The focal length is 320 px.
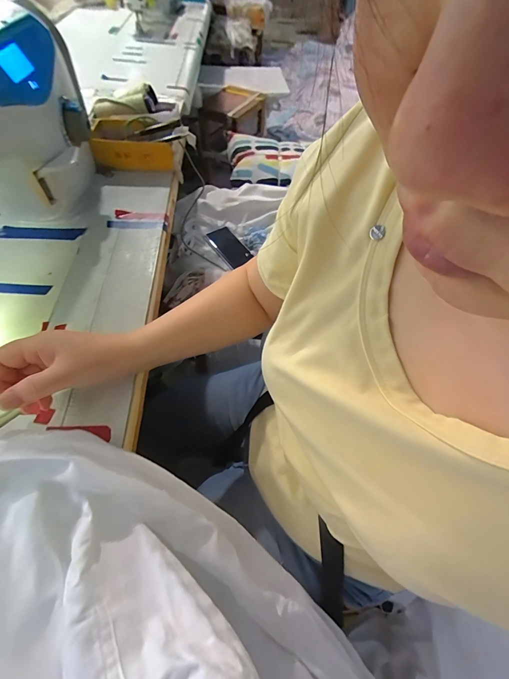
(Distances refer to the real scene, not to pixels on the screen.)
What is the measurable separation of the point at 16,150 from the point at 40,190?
0.272 feet

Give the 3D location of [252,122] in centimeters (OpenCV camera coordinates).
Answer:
(-1.0, -129.8, 189.6)

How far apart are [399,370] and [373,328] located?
0.03 meters

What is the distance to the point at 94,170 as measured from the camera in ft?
1.87

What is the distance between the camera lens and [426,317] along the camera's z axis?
0.673 ft

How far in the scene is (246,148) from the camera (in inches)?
53.50

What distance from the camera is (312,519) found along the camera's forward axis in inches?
13.86

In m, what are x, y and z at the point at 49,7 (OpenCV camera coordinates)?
(-0.906, -1.470, 1.404)

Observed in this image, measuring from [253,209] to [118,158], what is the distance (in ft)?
1.35

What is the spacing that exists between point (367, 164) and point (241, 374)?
444mm

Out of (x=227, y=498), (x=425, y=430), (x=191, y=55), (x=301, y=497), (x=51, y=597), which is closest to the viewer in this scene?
(x=425, y=430)

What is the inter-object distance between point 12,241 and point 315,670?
0.71m

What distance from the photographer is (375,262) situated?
217 millimetres

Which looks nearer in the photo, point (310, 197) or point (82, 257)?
point (310, 197)

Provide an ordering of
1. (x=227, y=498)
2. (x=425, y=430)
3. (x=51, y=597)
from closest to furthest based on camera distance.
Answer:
(x=425, y=430) → (x=51, y=597) → (x=227, y=498)

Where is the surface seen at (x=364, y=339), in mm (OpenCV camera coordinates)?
(80, 0, 231)

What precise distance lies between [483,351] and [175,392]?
627 millimetres

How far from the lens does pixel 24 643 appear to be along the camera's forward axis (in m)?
0.20

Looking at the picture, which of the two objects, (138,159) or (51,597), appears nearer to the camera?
(51,597)

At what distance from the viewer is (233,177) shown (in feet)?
4.26

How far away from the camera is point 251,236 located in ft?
2.94

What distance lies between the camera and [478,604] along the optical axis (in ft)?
0.61

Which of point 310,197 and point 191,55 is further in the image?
point 191,55
